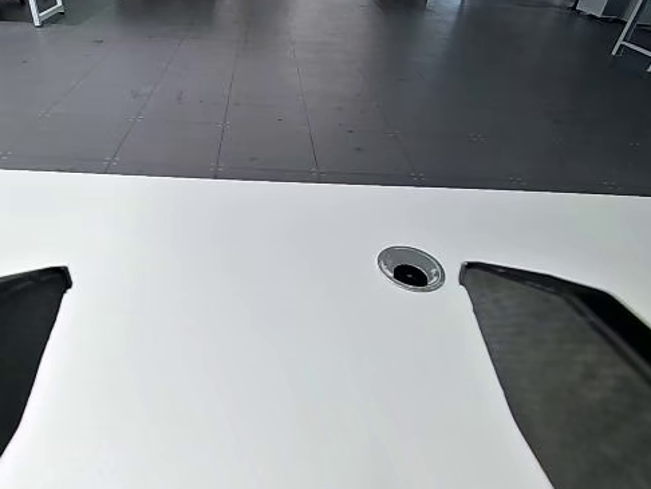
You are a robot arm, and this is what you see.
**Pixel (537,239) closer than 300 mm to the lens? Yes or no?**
No

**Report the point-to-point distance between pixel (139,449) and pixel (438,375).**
204 mm

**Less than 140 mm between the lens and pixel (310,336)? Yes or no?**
No

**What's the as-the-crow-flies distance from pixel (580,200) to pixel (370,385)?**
402 mm

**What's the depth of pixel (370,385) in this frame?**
281 mm

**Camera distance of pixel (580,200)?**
526 mm

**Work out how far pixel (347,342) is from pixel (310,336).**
29 mm

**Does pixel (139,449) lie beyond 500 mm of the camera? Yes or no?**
No

